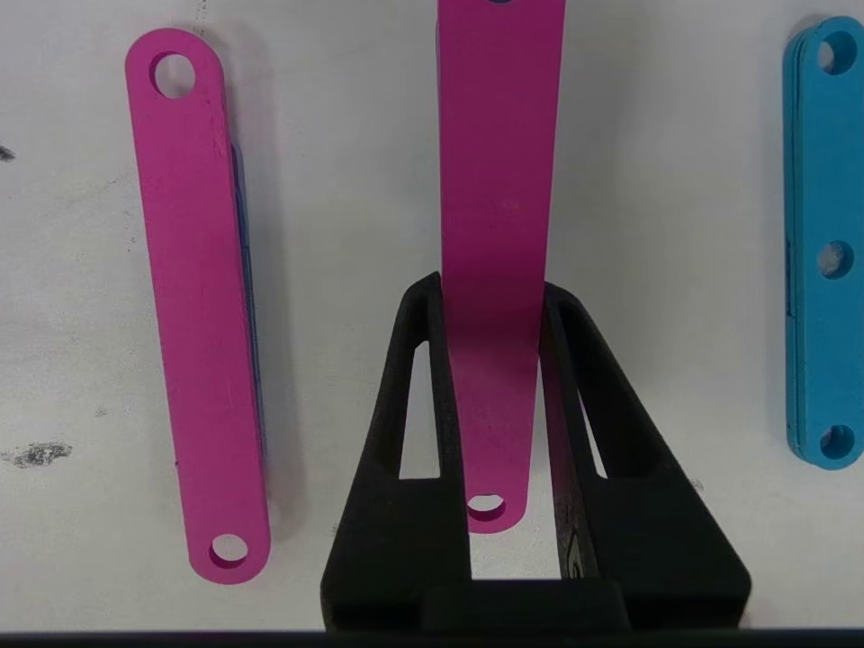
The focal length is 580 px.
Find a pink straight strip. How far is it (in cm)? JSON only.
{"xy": [500, 37], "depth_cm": 9.1}
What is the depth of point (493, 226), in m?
0.105
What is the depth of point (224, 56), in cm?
13.6
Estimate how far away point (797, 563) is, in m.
0.175
